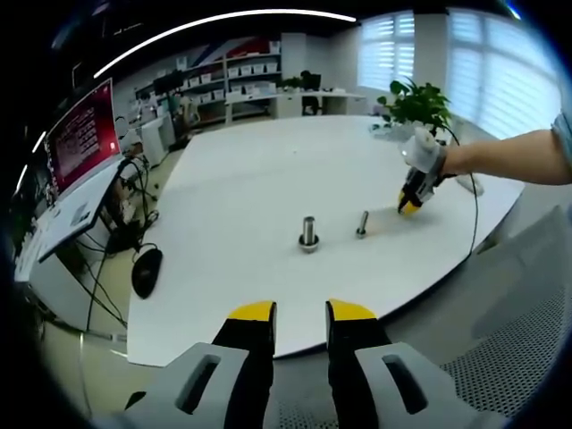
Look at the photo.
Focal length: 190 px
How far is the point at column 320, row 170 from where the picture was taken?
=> 56.8 centimeters
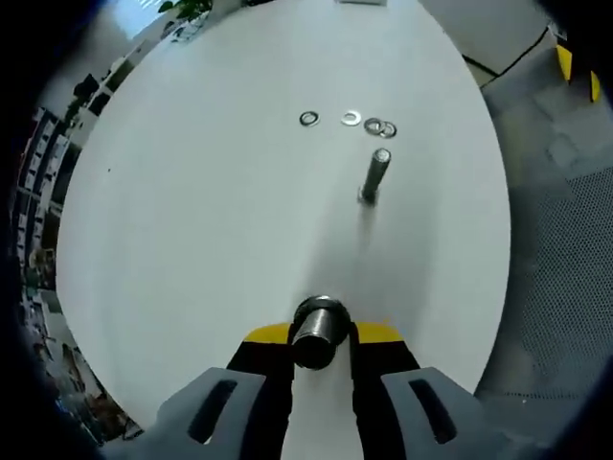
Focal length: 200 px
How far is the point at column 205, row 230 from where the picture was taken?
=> 16.5 centimeters
